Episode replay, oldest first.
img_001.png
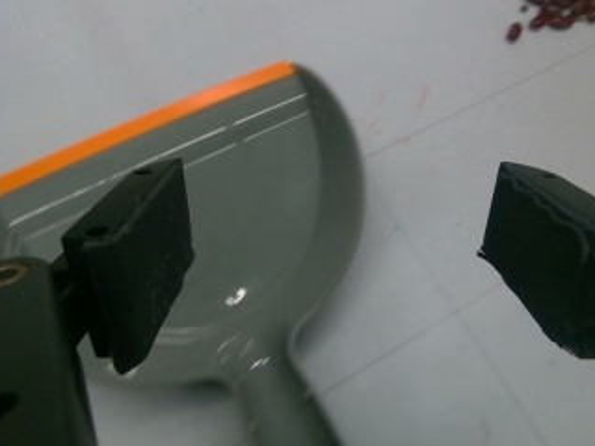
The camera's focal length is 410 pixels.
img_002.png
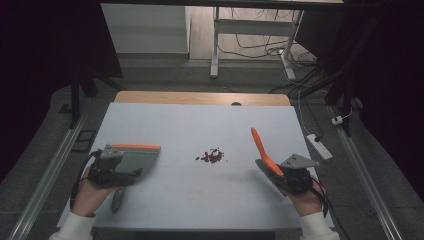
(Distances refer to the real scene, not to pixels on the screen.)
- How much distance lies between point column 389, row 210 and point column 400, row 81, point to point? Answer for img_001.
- Approx. 0.085 metres.
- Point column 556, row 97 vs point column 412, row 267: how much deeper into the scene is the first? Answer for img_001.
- Approx. 0.033 metres.
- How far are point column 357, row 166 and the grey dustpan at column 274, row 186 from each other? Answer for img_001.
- Approx. 0.046 metres.
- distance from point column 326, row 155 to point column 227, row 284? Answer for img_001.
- Approx. 0.087 metres.
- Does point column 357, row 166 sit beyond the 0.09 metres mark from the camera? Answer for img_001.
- Yes.
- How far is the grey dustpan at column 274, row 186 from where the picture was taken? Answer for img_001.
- Approx. 0.215 metres.
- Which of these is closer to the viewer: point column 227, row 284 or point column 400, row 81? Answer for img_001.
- Point column 227, row 284.
